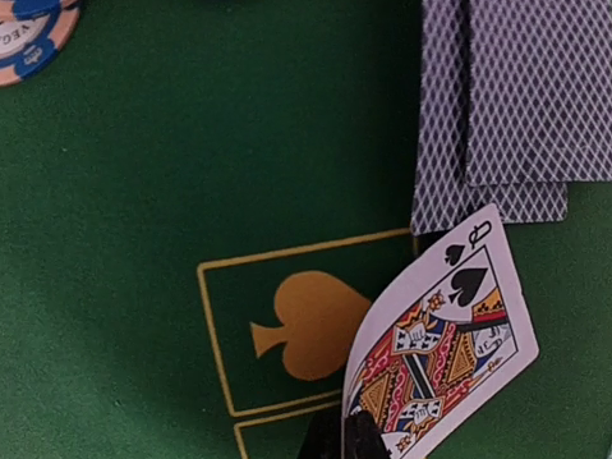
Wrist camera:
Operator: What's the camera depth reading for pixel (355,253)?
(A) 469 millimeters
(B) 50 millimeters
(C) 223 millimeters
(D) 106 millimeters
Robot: (D)
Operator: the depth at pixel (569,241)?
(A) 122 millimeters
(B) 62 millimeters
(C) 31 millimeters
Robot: (A)
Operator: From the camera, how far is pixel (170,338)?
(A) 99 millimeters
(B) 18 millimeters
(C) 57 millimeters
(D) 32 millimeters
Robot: (A)
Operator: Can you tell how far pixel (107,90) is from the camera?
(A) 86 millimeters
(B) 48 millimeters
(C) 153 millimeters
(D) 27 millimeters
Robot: (A)
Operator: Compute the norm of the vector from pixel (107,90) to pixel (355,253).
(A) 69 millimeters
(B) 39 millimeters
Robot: (A)
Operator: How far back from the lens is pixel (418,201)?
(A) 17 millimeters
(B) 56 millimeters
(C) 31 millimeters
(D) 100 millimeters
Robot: (D)
